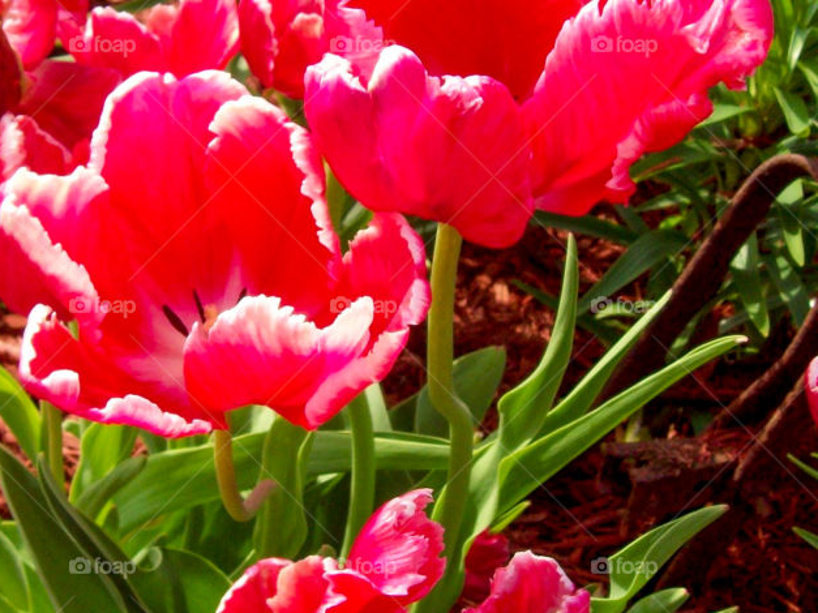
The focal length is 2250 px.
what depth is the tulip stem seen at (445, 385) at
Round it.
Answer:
about 0.68 metres
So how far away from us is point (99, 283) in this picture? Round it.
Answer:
about 0.62 metres
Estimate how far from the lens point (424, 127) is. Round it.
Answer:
about 0.59 metres
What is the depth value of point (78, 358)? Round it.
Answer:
about 0.60 metres
